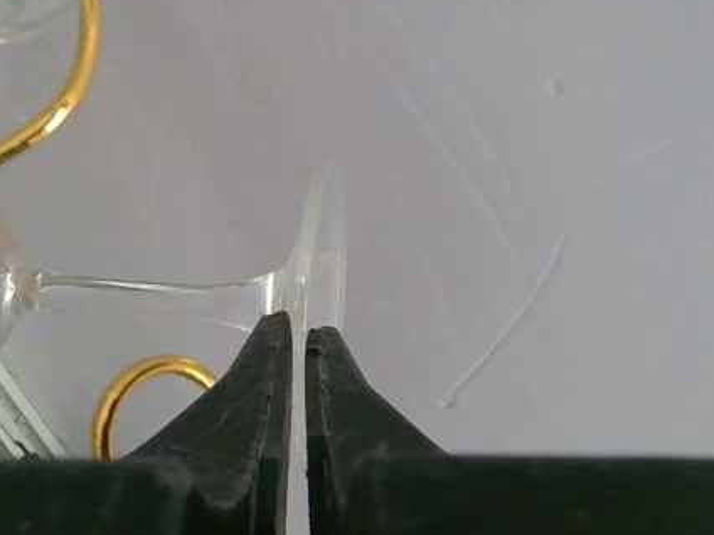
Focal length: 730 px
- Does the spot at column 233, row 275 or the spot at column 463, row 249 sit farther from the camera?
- The spot at column 233, row 275
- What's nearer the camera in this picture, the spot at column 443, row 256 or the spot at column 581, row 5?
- The spot at column 581, row 5
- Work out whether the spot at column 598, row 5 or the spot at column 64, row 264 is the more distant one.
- The spot at column 64, row 264
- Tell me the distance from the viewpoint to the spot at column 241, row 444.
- ~8.1 centimeters
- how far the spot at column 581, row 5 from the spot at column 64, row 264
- ~30.7 centimeters
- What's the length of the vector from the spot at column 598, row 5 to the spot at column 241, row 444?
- ~18.2 centimeters
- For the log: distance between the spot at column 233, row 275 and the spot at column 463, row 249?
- ~12.2 centimeters
